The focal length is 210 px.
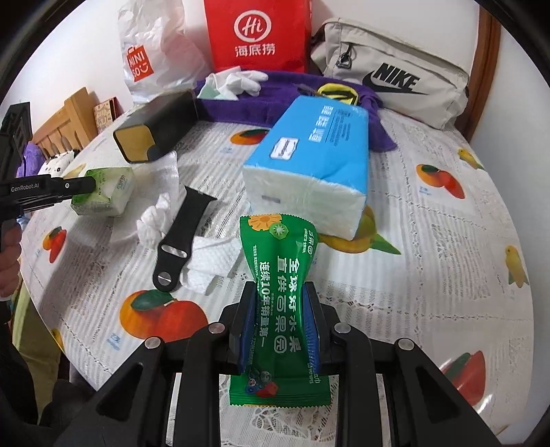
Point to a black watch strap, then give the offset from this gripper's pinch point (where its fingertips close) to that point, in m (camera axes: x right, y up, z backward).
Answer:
(182, 233), offset (-0.079, 0.036, -0.026)

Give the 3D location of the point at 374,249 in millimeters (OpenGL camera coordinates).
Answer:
(79, -13, -163)

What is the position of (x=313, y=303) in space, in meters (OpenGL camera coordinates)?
(0.016, -0.033, -0.095)

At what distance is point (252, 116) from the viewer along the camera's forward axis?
0.271m

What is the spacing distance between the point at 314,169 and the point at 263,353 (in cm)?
11.6

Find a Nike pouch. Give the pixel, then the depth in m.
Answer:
[395,82], 0.292 m

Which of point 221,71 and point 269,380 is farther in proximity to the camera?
point 221,71

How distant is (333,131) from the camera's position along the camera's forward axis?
0.520 ft

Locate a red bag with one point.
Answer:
[257,34]

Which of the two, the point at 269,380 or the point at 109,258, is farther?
the point at 109,258

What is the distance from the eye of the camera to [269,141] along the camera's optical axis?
155 millimetres

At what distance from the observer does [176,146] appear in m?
0.261

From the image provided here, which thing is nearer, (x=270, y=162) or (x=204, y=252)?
(x=270, y=162)

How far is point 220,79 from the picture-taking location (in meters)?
0.317

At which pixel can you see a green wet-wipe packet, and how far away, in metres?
(278, 275), 0.123 metres

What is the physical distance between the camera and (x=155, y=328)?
127 millimetres

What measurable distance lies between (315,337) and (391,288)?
0.099 m

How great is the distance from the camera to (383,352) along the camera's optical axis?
0.064 meters

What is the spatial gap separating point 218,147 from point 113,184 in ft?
0.463

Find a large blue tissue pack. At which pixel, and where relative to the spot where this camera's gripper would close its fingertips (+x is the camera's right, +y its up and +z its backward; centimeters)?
[316,154], offset (2.5, 9.2, -1.2)

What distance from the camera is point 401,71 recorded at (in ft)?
0.886

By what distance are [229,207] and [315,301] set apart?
0.127m
